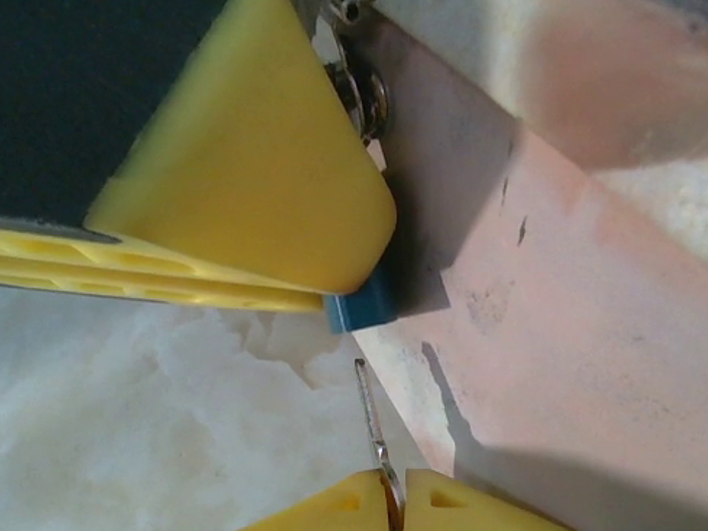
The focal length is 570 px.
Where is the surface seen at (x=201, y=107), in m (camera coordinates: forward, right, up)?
(0.061, -0.016, 0.016)

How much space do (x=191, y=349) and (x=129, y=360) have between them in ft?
0.085

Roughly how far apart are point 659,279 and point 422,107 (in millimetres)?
46

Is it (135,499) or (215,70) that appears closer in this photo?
(215,70)

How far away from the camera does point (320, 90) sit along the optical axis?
70mm

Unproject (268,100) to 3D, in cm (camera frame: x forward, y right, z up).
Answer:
(6.5, -0.9, 1.8)

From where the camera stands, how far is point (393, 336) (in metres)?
0.107

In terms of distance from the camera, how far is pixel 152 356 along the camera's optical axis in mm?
222

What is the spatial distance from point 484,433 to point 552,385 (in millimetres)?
21

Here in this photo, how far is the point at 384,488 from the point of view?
3.23 inches

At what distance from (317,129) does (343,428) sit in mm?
132

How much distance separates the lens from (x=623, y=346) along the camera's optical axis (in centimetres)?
5.4

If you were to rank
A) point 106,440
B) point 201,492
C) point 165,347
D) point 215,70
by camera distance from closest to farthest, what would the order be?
point 215,70 → point 201,492 → point 106,440 → point 165,347

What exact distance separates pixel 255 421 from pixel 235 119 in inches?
5.84

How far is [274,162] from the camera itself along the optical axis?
67 millimetres

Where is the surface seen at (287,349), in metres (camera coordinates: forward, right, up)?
(0.208, -0.024, -0.031)

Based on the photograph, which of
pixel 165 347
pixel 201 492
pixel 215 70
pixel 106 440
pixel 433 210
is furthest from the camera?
pixel 165 347

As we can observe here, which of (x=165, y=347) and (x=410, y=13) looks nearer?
(x=410, y=13)

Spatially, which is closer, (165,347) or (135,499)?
(135,499)

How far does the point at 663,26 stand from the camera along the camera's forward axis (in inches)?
1.67

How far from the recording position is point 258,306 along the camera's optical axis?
0.101 meters

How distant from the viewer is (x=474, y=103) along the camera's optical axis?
0.071 m

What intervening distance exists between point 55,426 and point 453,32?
0.208 metres
